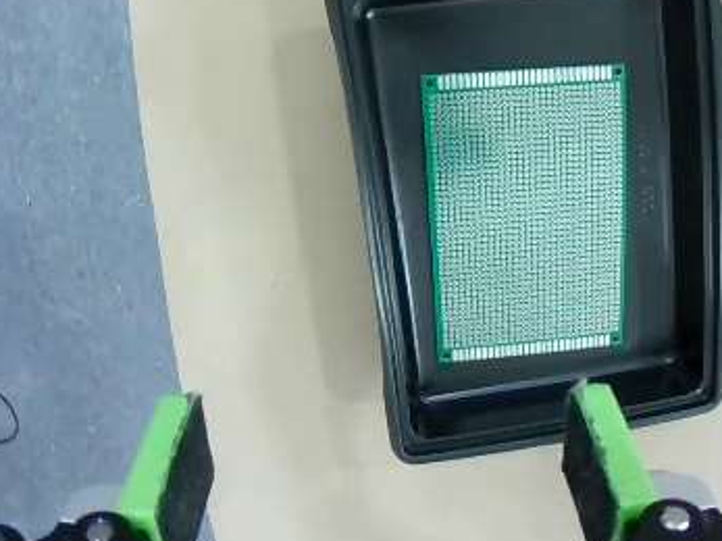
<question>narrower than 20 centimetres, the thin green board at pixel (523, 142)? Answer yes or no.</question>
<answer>Yes</answer>
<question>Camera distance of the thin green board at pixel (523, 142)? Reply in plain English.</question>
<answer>Its depth is about 28.4 centimetres.</answer>
